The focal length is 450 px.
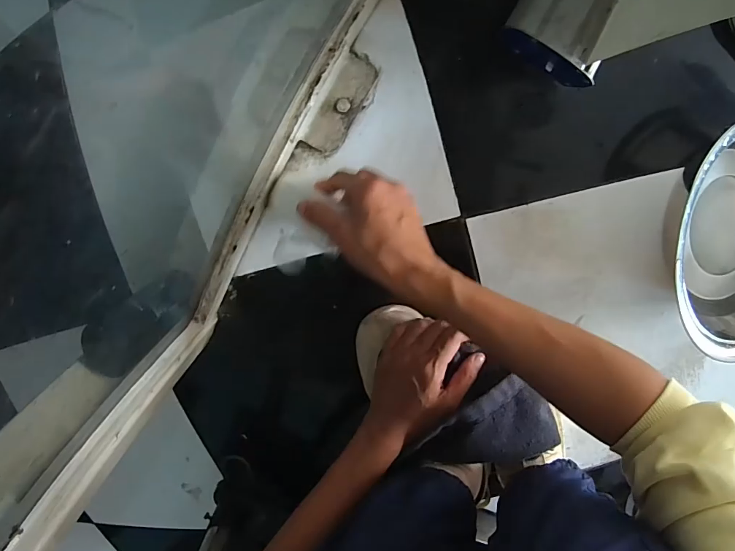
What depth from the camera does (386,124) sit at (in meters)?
0.42

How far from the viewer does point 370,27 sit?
1.258 ft

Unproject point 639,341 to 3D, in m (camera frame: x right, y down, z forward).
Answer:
(0.327, 0.081, 0.467)

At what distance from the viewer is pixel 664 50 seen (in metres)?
0.36

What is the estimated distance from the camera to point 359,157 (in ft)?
1.40

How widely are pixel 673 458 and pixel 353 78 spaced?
0.40 meters

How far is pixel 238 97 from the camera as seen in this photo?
37.6 centimetres

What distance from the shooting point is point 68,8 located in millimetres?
380

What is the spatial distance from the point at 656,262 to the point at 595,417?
0.26 meters

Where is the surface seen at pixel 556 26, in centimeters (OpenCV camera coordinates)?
(15.0, -19.8, 29.6)

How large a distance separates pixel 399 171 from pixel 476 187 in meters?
0.08

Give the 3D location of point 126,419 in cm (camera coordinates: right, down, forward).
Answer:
(-18.3, 10.9, 29.3)

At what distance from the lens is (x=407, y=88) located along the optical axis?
15.85 inches

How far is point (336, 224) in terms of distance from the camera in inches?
13.90

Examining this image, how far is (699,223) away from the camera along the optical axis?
0.41 meters
